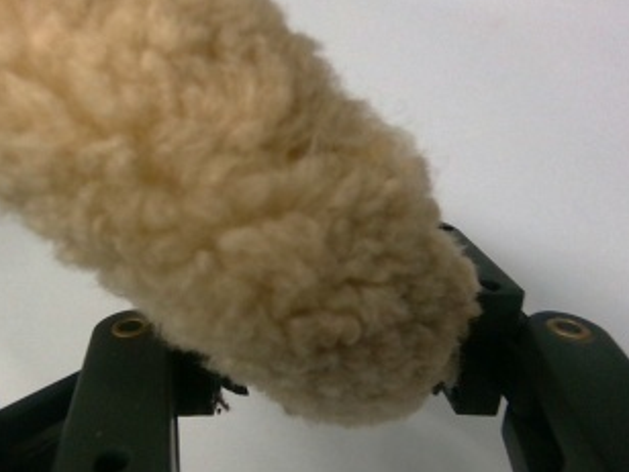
- nearer the camera, the spot at pixel (x=419, y=56) or the spot at pixel (x=311, y=454): the spot at pixel (x=311, y=454)
- nearer to lens (the spot at pixel (x=607, y=211) / the spot at pixel (x=552, y=370)): the spot at pixel (x=552, y=370)
- the spot at pixel (x=405, y=250) depth value: 6 cm
